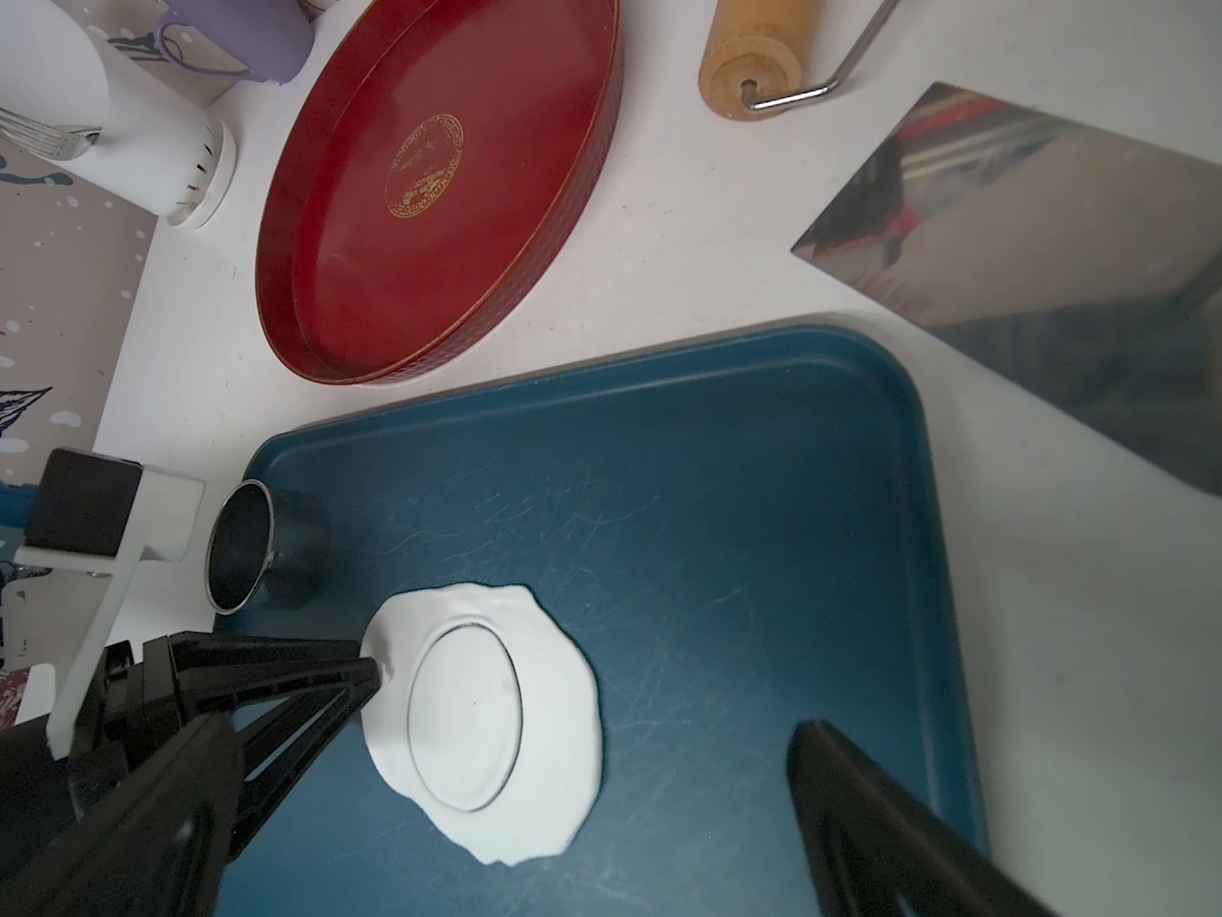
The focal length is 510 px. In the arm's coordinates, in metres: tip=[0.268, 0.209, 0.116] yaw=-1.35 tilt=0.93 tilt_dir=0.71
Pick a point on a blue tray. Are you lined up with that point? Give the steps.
Blue tray: at (698, 491)
Going straight down, the gripper lands at: (695, 697)
Error right in the image ≈ 0.007 m
Error up in the image ≈ 0.067 m
Image right, in the arm's axes = (cos(yaw), sin(yaw)) = (cos(-1.35), sin(-1.35)) = (0.219, -0.976)
Image up, in the arm's axes = (-sin(yaw), cos(yaw)) = (0.976, 0.219)
Move = error right · image right + error up · image up = 0.007 · (0.219, -0.976) + 0.067 · (0.976, 0.219) = (0.067, 0.008) m
New position = tip + move = (0.268, 0.209) + (0.067, 0.008) = (0.335, 0.217) m
Distance to move = √(0.067² + 0.008²) = 0.067 m
Lined up (within 0.02 m)? 0.067 ≥ 0.02, so no
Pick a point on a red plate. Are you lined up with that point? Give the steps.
Red plate: at (449, 141)
Going straight down, the gripper lands at: (695, 697)
Error right in the image ≈ -0.131 m
Error up in the image ≈ 0.301 m
Image right, in the arm's axes = (cos(yaw), sin(yaw)) = (cos(-1.35), sin(-1.35)) = (0.219, -0.976)
Image up, in the arm's axes = (-sin(yaw), cos(yaw)) = (0.976, 0.219)
Move = error right · image right + error up · image up = -0.131 · (0.219, -0.976) + 0.301 · (0.976, 0.219) = (0.265, 0.194) m
New position = tip + move = (0.268, 0.209) + (0.265, 0.194) = (0.533, 0.403) m
Distance to move = √(0.265² + 0.194²) = 0.328 m
Lined up (within 0.02 m)? 0.328 ≥ 0.02, so no
